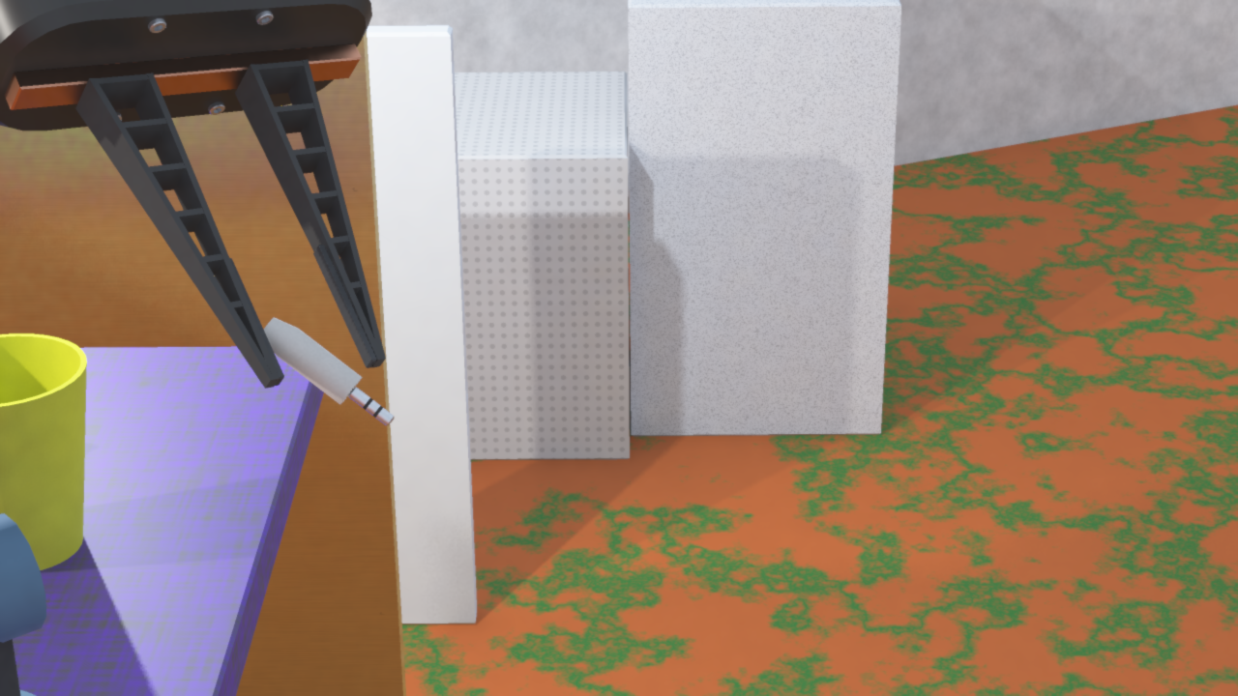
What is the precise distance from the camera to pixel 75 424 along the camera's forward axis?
109.9 cm

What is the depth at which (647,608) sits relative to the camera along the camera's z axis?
2.819 m

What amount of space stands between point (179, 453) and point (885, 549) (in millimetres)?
1839

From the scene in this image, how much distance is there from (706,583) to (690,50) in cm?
74.7

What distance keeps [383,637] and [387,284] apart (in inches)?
36.27

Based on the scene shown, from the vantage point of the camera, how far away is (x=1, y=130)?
1539mm

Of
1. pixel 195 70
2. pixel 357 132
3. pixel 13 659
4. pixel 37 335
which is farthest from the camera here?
pixel 357 132

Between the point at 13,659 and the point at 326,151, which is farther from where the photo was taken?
the point at 13,659

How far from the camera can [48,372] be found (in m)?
1.139

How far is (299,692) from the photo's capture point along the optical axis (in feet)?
5.711

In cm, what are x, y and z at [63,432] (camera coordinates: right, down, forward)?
(-28.3, 4.3, 109.0)

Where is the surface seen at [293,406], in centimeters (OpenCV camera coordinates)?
(-19.6, 3.5, 129.0)

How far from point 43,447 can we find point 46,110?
50.3cm

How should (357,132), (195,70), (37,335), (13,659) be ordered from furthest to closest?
(357,132)
(37,335)
(13,659)
(195,70)

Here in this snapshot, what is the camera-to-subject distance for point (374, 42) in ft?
8.051

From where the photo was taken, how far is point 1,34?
0.580 m

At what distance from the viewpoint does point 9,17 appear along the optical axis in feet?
1.899

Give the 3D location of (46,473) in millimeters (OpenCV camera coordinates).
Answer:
(-292, 64, 1092)

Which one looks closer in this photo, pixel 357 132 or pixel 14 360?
pixel 14 360

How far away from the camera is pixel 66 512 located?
43.86 inches

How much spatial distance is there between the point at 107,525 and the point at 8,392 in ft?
0.292

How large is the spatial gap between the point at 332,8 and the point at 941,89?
3793 millimetres

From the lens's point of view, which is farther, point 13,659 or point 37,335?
point 37,335
